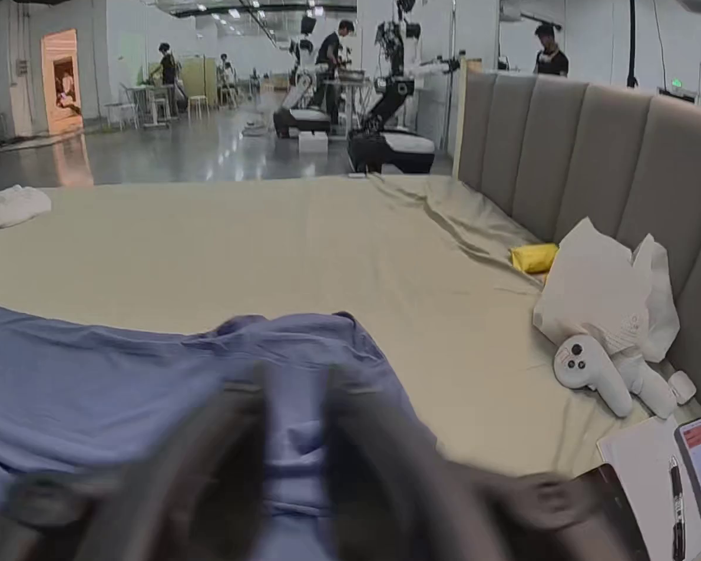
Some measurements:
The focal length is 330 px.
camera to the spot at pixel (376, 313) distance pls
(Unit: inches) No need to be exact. Close to 19 inches.
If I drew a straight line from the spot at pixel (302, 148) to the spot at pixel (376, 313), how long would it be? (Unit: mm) About 3127 millimetres.
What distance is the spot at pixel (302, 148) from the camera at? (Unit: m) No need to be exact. Close to 3.23 metres.
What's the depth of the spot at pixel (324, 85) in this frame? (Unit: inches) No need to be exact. Its depth is about 140 inches.
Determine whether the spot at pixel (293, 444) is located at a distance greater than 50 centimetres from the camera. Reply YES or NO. NO.
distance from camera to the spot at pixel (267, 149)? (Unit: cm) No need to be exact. Estimated at 328 centimetres.
